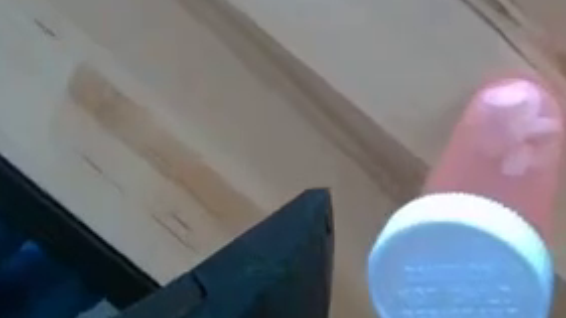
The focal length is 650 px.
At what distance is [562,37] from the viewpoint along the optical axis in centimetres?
12.7

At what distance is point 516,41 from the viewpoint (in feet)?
0.434

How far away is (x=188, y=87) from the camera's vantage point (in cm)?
17.6

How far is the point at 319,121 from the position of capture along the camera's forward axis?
0.164m

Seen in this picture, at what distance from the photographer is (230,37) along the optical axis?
16.3 centimetres

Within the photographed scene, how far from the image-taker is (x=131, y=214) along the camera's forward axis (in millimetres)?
208

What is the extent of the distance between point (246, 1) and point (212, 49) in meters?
0.017

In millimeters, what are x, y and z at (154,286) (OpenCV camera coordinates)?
(-39, 40, 221)

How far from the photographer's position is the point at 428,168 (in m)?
0.157

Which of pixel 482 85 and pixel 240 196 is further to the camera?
pixel 240 196

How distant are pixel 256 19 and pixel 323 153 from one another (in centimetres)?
3.8

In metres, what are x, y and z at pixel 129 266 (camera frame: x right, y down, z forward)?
(-0.046, 0.033, 0.220)

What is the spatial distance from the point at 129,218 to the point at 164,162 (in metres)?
0.027

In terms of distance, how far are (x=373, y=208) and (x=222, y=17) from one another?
61 millimetres

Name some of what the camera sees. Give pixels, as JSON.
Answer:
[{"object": "small pink white-capped medicine bottle", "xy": [480, 232]}]

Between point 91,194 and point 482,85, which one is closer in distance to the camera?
point 482,85

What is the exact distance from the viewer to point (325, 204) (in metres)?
0.099

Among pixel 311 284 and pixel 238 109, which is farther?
pixel 238 109
